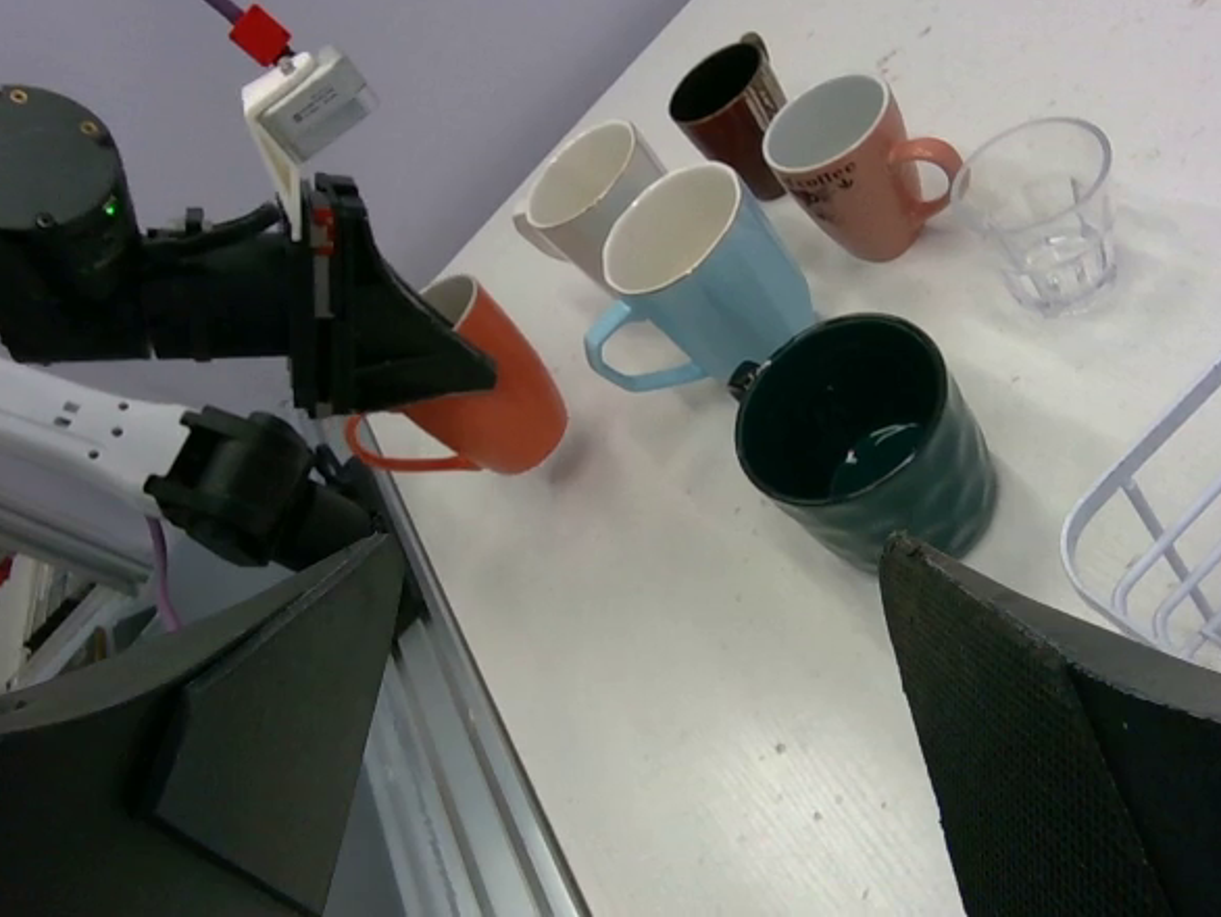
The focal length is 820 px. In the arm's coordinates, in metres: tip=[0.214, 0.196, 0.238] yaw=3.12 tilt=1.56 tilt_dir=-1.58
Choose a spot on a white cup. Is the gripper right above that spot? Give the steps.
White cup: at (596, 176)
Spot straight below the gripper: (1001, 801)
Error right in the image ≈ -0.116 m
Error up in the image ≈ 0.351 m
Image right, in the arm's axes = (cos(yaw), sin(yaw)) = (cos(3.12), sin(3.12)) = (-1.000, 0.022)
Image up, in the arm's axes = (-sin(yaw), cos(yaw)) = (-0.022, -1.000)
Move = error right × image right + error up × image up = -0.116 × (-1.000, 0.022) + 0.351 × (-0.022, -1.000) = (0.108, -0.354) m
Target = tip + move = (0.214, 0.196) + (0.108, -0.354) = (0.322, -0.158) m
Length of the move = √(0.108² + (-0.354)²) = 0.370 m
Lined up (within 0.02 m)? 0.370 ≥ 0.02, so no
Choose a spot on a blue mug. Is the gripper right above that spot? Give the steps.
Blue mug: at (699, 265)
Spot straight below the gripper: (1001, 801)
Error right in the image ≈ -0.046 m
Error up in the image ≈ 0.214 m
Image right, in the arm's axes = (cos(yaw), sin(yaw)) = (cos(3.12), sin(3.12)) = (-1.000, 0.022)
Image up, in the arm's axes = (-sin(yaw), cos(yaw)) = (-0.022, -1.000)
Move = error right × image right + error up × image up = -0.046 × (-1.000, 0.022) + 0.214 × (-0.022, -1.000) = (0.041, -0.215) m
Target = tip + move = (0.214, 0.196) + (0.041, -0.215) = (0.255, -0.019) m
Length of the move = √(0.041² + (-0.215)²) = 0.219 m
Lined up (within 0.02 m)? 0.219 ≥ 0.02, so no
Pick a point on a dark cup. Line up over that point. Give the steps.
Dark cup: at (726, 98)
Spot straight below the gripper: (1001, 801)
Error right in the image ≈ -0.039 m
Error up in the image ≈ 0.406 m
Image right, in the arm's axes = (cos(yaw), sin(yaw)) = (cos(3.12), sin(3.12)) = (-1.000, 0.022)
Image up, in the arm's axes = (-sin(yaw), cos(yaw)) = (-0.022, -1.000)
Move = error right × image right + error up × image up = -0.039 × (-1.000, 0.022) + 0.406 × (-0.022, -1.000) = (0.030, -0.407) m
Target = tip + move = (0.214, 0.196) + (0.030, -0.407) = (0.244, -0.211) m
Length of the move = √(0.030² + (-0.407)²) = 0.408 m
Lined up before the move (within 0.02 m)? 0.408 ≥ 0.02, so no
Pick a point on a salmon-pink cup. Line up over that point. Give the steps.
Salmon-pink cup: at (832, 119)
Spot straight below the gripper: (1001, 801)
Error right in the image ≈ 0.021 m, after correcting for the viewing angle (in raw pixels, the point is left of the landing spot)
Error up in the image ≈ 0.323 m
Image right, in the arm's axes = (cos(yaw), sin(yaw)) = (cos(3.12), sin(3.12)) = (-1.000, 0.022)
Image up, in the arm's axes = (-sin(yaw), cos(yaw)) = (-0.022, -1.000)
Move = error right × image right + error up × image up = 0.021 × (-1.000, 0.022) + 0.323 × (-0.022, -1.000) = (-0.028, -0.323) m
Target = tip + move = (0.214, 0.196) + (-0.028, -0.323) = (0.186, -0.127) m
Length of the move = √((-0.028)² + (-0.323)²) = 0.324 m
Lined up before the move (within 0.02 m)? 0.324 ≥ 0.02, so no
